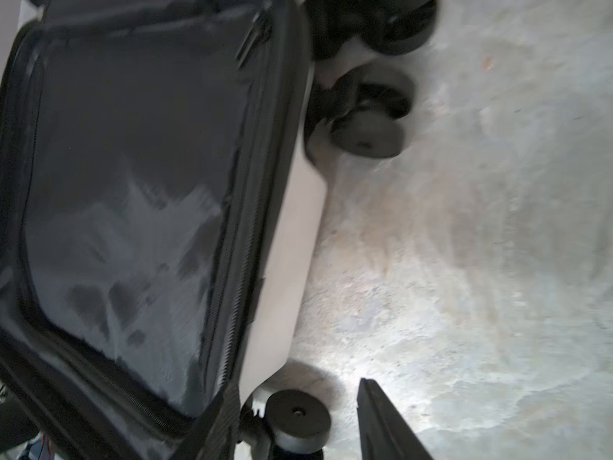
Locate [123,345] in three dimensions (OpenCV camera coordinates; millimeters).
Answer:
(-142, 84, 193)

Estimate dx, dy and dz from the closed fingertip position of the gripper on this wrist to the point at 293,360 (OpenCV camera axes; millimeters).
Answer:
(-12, 64, 152)

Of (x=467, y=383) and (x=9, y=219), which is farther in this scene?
(x=9, y=219)

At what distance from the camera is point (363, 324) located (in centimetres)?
22.6

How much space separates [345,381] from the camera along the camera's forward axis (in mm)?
227

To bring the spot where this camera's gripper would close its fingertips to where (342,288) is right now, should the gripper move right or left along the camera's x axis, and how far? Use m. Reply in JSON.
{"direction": "right", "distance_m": 0.034}

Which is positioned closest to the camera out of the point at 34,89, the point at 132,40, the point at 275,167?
the point at 275,167

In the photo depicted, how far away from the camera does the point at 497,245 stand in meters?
0.197

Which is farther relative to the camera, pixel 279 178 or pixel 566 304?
pixel 566 304

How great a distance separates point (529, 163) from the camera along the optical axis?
7.68 inches

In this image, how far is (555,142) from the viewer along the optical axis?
0.191 m

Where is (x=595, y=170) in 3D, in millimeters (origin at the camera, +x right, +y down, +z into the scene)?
(197, -37, 182)

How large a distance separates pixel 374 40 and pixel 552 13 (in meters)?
0.126

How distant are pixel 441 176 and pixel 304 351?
0.617ft

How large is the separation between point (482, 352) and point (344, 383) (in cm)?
11.2

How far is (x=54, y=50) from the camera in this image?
255 mm

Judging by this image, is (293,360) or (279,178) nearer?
(279,178)

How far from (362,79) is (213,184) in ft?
0.400

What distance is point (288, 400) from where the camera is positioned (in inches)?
8.77

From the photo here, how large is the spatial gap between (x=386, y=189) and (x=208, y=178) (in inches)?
5.84

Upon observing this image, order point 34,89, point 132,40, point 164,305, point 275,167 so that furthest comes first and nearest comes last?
point 34,89 → point 132,40 → point 164,305 → point 275,167

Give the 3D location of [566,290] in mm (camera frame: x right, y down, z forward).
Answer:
(180, 39, 181)

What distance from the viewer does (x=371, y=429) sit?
7.6cm

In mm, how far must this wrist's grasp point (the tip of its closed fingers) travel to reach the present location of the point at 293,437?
133

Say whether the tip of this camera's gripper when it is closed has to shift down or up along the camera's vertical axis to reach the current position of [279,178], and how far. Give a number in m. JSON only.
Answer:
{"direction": "up", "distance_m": 0.081}

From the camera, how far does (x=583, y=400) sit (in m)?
0.172

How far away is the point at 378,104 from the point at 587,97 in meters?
0.144
